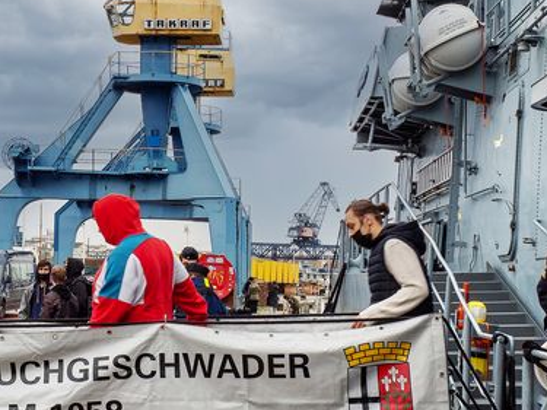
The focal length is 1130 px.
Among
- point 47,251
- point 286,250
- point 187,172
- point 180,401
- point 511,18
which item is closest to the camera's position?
point 180,401

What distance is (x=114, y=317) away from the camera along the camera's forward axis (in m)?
5.97

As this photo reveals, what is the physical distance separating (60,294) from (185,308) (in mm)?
6650

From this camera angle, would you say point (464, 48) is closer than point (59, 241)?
Yes

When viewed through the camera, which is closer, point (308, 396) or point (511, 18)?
point (308, 396)

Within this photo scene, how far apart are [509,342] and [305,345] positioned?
1.16 meters

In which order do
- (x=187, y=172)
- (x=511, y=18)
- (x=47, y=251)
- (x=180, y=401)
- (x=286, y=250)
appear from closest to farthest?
(x=180, y=401) → (x=511, y=18) → (x=187, y=172) → (x=47, y=251) → (x=286, y=250)

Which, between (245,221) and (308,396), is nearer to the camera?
(308,396)

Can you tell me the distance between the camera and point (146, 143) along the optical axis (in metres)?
40.0

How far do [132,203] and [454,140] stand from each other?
11838 millimetres

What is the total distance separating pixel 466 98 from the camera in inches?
644

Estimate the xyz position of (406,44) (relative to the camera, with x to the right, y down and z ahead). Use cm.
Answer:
(221, -271, 1930)

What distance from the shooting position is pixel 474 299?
13.8 m

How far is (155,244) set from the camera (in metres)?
6.12

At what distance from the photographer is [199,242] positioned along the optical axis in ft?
109

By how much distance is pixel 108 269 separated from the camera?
6027 millimetres

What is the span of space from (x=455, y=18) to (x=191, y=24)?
988 inches

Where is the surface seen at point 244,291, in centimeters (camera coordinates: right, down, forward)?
(-100, 287, 3786)

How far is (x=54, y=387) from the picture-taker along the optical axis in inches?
230

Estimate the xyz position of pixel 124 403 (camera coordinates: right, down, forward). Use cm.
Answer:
(-77, 103, 581)

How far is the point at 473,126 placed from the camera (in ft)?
55.3

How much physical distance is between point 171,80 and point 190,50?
1798 mm

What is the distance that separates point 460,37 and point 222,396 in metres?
10.6
